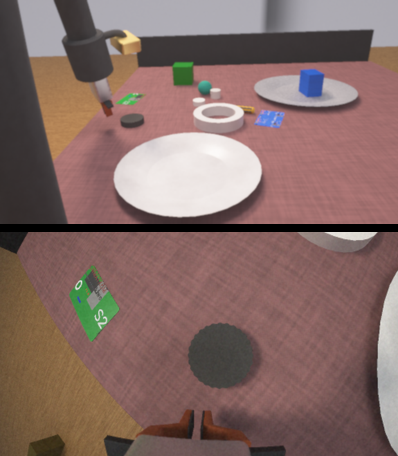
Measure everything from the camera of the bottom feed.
Determine whether the point at (289, 287) is positioned farther from the camera than the card at (94, 303).

No

Say which is more distant from the camera: the point at (22, 358) or the cap at (220, 355). Answer in a sentence.

It's the point at (22, 358).

Is the point at (269, 239) further away from the camera than the point at (139, 253)?

No

From the camera's point of view, is the point at (196, 303) or the point at (20, 402) farther away? Answer in a sentence.

The point at (20, 402) lies farther out.

Give me the range from the camera to the point at (111, 286). Tell me briefly.

21.0 cm.

How long would a straight line from the cap at (220, 355) to the card at (94, 303) be? Answer in a sentence.

That's roughly 16.2 cm.

What's the length of the vector from the point at (22, 358) to the point at (111, 286)? Tell me briefly.

Straight line: 193.3 cm.

